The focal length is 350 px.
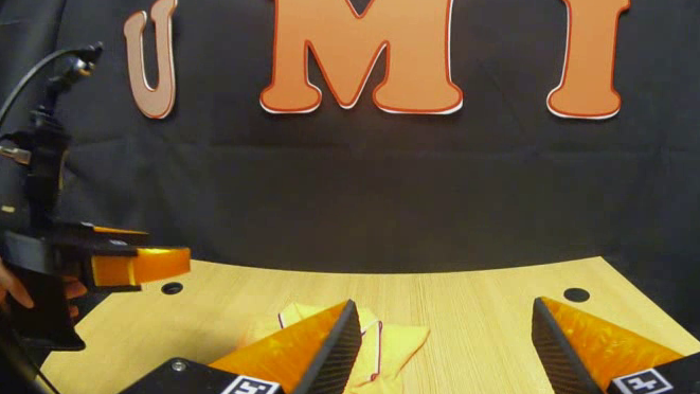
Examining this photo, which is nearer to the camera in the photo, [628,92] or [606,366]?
[606,366]

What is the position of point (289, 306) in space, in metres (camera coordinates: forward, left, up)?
(0.569, 0.114, -0.217)

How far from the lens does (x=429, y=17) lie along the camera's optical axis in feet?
1.49

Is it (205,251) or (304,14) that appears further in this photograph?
(205,251)

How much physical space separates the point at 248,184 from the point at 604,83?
705mm

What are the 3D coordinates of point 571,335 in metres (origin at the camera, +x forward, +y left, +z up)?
(0.098, -0.077, -0.062)

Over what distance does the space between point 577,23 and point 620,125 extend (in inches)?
9.24

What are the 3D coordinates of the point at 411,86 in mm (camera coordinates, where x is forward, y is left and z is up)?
(512, -93, 200)

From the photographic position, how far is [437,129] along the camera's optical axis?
21.24 inches

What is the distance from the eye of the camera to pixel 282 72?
21.08 inches

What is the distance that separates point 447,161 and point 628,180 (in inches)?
15.31

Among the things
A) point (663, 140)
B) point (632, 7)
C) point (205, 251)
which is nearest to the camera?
point (632, 7)

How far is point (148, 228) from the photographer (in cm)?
78.2

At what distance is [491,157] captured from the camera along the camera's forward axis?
1.788 ft

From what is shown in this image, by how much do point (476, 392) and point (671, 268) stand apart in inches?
26.41

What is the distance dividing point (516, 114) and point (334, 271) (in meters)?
0.50

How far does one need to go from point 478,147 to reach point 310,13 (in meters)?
0.39

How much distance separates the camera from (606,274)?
53.4cm

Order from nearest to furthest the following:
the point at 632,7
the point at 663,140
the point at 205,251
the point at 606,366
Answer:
the point at 606,366 < the point at 632,7 < the point at 663,140 < the point at 205,251

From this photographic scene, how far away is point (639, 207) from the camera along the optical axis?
0.53 m

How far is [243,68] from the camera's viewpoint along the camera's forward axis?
1.799 ft

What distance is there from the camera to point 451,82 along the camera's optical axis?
49.8cm

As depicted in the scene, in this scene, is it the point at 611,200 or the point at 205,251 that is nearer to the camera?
the point at 611,200
